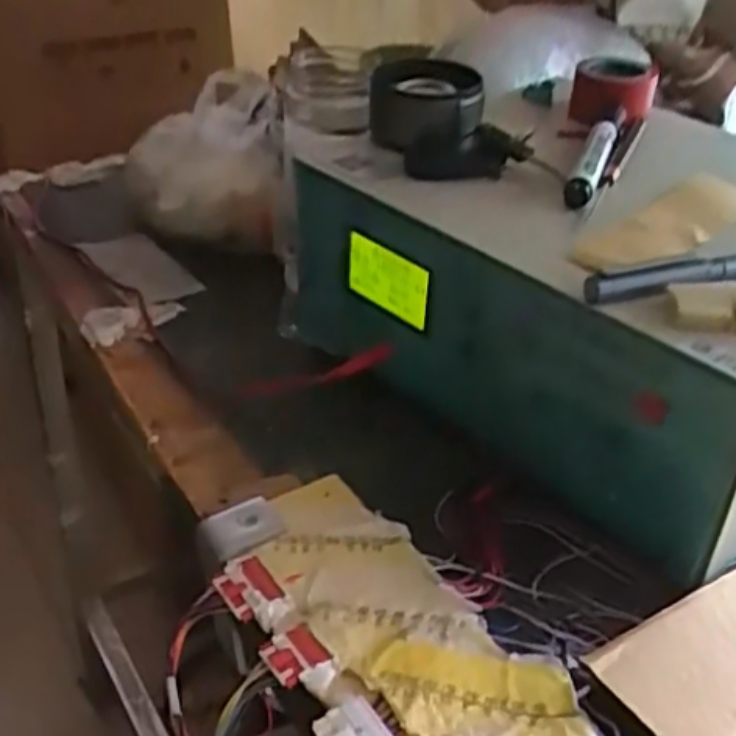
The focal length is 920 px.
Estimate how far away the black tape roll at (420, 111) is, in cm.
58.6
